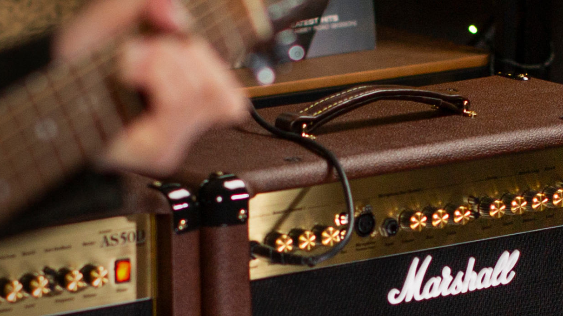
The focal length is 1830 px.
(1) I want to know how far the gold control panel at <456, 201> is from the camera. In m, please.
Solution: 1.94 m
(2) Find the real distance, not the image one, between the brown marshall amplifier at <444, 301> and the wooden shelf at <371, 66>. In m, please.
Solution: 0.39 m
